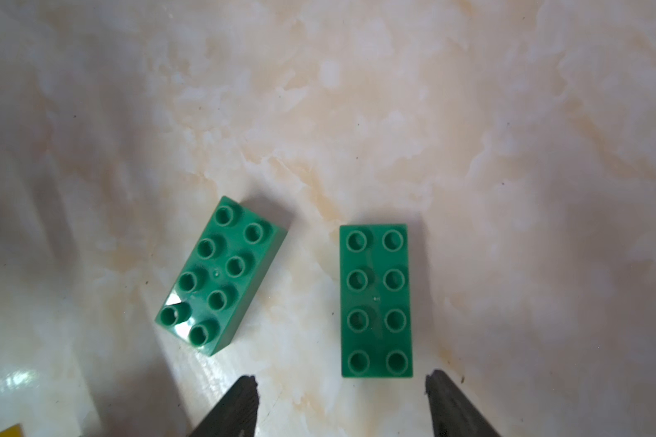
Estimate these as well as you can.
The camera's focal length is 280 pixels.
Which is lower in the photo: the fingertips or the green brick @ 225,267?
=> the fingertips
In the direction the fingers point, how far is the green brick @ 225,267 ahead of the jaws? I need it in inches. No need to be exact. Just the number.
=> 2
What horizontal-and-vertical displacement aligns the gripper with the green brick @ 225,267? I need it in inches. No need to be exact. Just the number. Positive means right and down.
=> -2, -1
